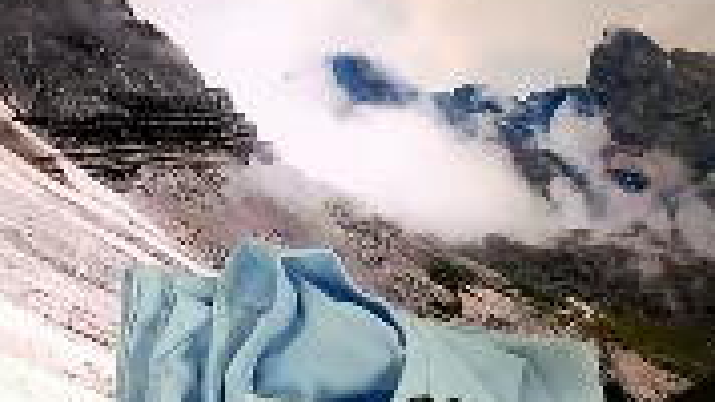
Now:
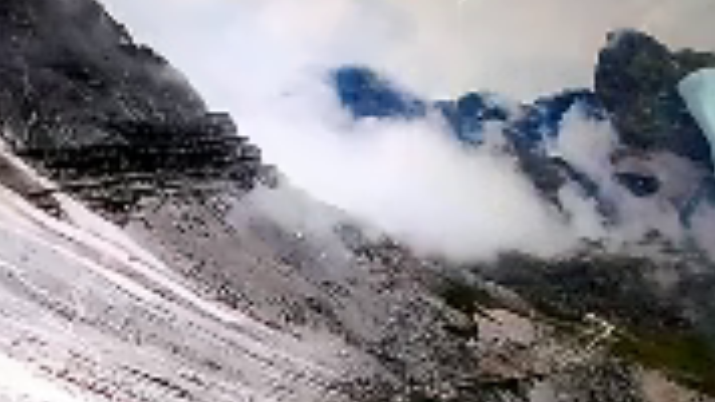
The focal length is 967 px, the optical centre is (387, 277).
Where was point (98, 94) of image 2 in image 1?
[100, 66]
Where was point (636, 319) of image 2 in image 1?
[616, 305]
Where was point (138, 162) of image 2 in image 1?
[138, 133]
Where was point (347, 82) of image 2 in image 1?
[343, 69]
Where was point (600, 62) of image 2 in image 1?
[595, 58]
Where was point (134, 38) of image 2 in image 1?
[137, 14]
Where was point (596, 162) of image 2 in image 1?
[587, 157]
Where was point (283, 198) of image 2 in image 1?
[277, 174]
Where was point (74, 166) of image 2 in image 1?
[76, 134]
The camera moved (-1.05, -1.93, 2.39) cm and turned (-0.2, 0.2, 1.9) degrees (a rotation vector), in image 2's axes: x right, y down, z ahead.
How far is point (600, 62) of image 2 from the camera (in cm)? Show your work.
Match in image 1: (595, 58)
Lens distortion: small
Corrected for the turn = (595, 58) rotated by (0.2, -0.2, -1.9) degrees = (584, 48)
Disparity in x = 584 − 600 = -16 px
Pixels from centre = 584 − 387 = 197 px
Depth = (focal length × move right − pixels from centre × move ahead) ÷ disparity = (967 × (-1.05) − 197 × 2.39) ÷ (-16) = (-1015.35 − 470.83) ÷ (-16) = -1486.18 ÷ (-16) = 92.9 cm
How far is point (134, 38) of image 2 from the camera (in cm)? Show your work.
Match in image 1: (137, 14)
Lens distortion: small
Corrected for the turn = (137, 14) rotated by (0.2, -0.2, -1.9) degrees = (125, 19)
Disparity in y = 19 − 38 = -19 px
Pixels from centre = 19 − 277 = -258 px
Depth = (focal length × move down − pixels from centre × move ahead) ÷ disparity = (967 × (-1.93) − (-258) × 2.39) ÷ (-19) = (-1866.31 − (-616.62)) ÷ (-19) = -1249.69 ÷ (-19) = 65.8 cm
